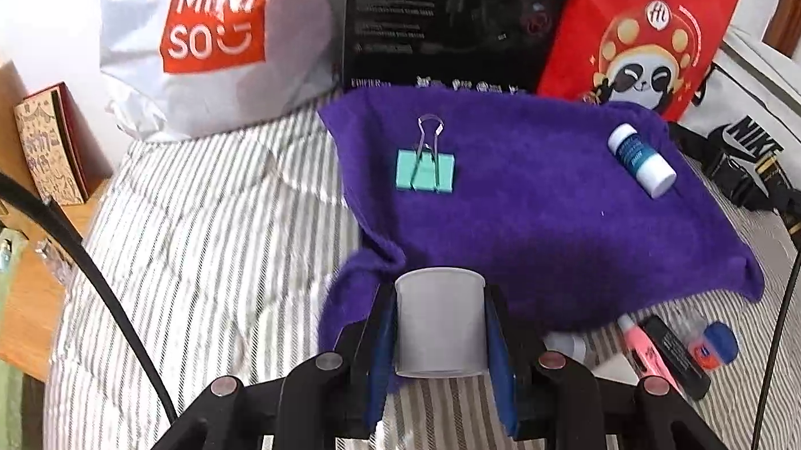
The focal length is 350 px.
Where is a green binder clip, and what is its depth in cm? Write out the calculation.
Pixel: (426, 170)
Opposite edges: (399, 150), (451, 154)
Size in the image = √((451 − 399)² + (154 − 150)²) = 52 px
True size ≈ 3.8 cm
Depth = focal length × true size / size in the image = 350 × 3.8 / 52 = 25.6 cm
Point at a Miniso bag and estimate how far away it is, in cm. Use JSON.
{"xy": [216, 20], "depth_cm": 18.0}
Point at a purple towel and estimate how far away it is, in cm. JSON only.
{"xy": [544, 211], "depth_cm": 26.6}
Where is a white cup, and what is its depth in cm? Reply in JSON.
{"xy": [439, 302], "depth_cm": 10.5}
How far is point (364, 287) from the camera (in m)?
0.163
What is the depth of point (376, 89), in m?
0.284
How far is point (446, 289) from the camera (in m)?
0.106
